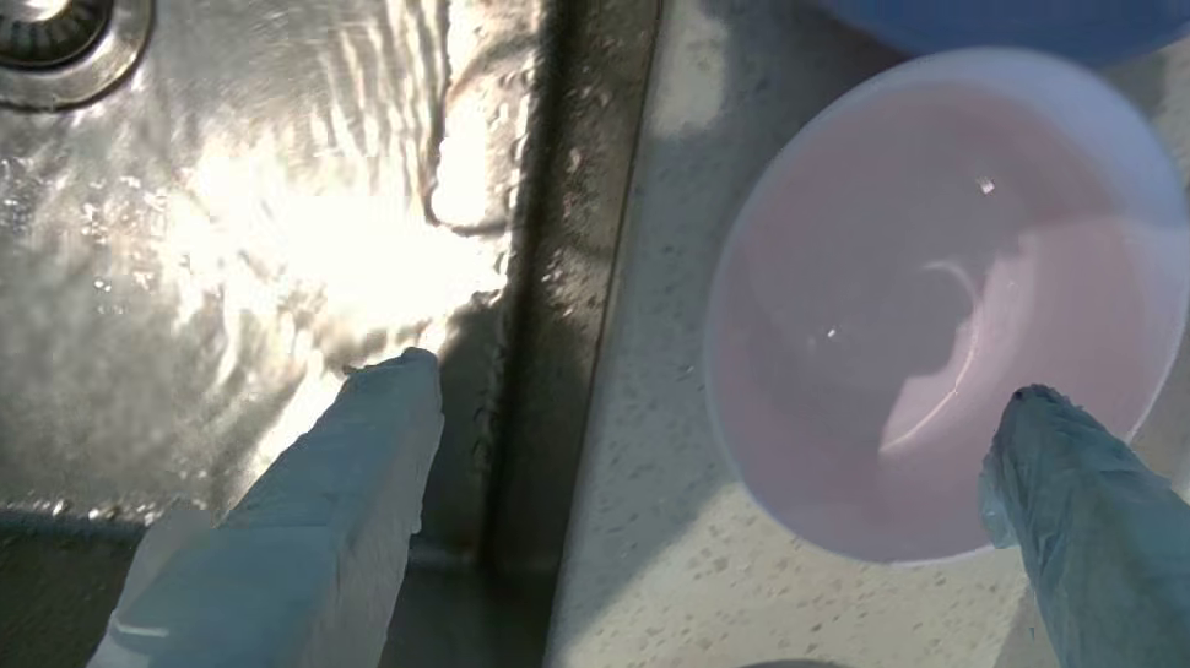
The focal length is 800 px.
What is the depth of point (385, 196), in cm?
39.3
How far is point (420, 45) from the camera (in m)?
0.373
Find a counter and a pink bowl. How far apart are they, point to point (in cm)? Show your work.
Counter: at (643, 577), depth ~ 24.4 cm
Pink bowl: at (937, 308), depth ~ 22.5 cm
Difference in the image plane ~ 11.5 cm
Depth difference = 24.4 - 22.5 = 1.9 cm
Straight-line distance = sqrt(difference in the image plane**2 + depth difference**2) = sqrt(11.5**2 + 1.9**2) = 11.7 cm
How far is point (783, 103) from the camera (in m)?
0.202
